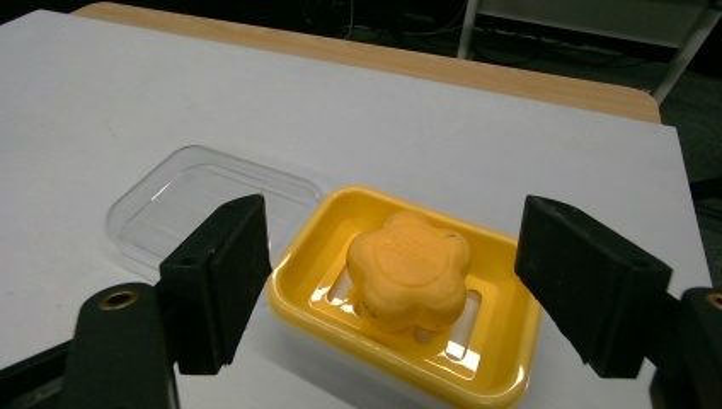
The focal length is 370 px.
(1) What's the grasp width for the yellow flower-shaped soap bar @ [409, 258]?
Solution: 59 millimetres
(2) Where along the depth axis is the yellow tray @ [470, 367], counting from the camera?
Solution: 184 millimetres
